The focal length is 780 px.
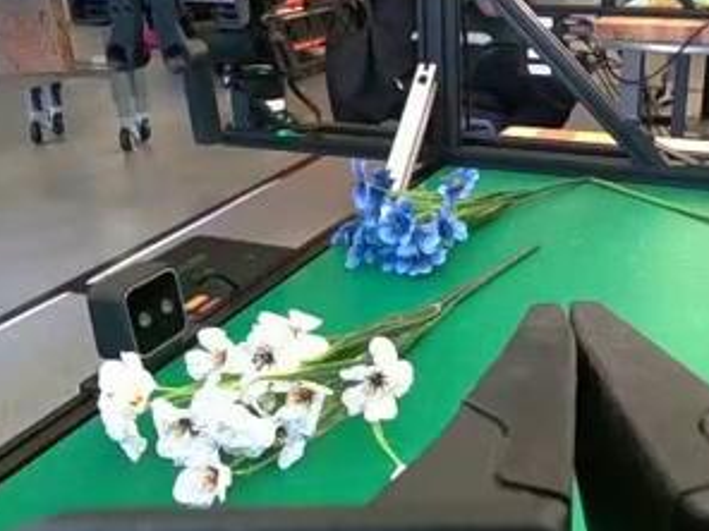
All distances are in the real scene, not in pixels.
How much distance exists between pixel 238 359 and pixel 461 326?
0.157m

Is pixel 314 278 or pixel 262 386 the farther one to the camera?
pixel 314 278

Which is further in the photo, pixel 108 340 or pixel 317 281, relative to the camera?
pixel 317 281

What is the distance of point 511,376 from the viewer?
0.080 m

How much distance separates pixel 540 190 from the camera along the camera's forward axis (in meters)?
0.703

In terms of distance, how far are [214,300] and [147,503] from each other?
0.195m

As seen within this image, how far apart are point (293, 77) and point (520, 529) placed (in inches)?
34.78

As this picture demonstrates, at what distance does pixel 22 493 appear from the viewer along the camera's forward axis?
38.6 cm

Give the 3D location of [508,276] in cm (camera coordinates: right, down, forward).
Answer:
(11.1, 0.8, 55.1)

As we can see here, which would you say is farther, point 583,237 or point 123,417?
point 583,237

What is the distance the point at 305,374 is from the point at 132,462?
0.090 m

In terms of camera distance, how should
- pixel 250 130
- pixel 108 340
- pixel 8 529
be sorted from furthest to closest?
1. pixel 250 130
2. pixel 108 340
3. pixel 8 529

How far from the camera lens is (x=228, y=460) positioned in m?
0.390

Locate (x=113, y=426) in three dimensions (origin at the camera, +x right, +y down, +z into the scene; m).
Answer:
(-0.112, 0.076, 0.400)

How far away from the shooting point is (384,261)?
0.586 meters

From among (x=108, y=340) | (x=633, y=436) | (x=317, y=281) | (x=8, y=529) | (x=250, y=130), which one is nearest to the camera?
(x=633, y=436)

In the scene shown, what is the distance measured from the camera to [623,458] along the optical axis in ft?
0.236

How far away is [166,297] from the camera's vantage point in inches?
18.49

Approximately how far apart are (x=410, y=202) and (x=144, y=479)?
10.86 inches

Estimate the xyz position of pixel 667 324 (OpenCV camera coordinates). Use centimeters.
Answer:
(19.6, 3.7, 46.9)

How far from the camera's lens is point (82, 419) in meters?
0.437

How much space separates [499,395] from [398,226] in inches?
19.85

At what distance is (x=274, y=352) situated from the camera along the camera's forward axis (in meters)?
0.396
